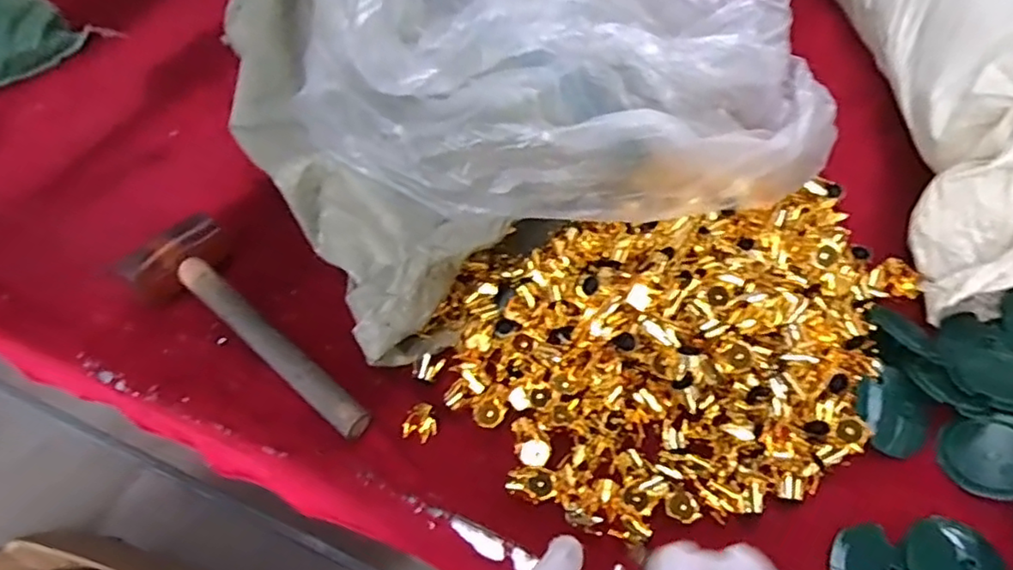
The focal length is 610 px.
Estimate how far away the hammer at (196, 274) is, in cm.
57.1
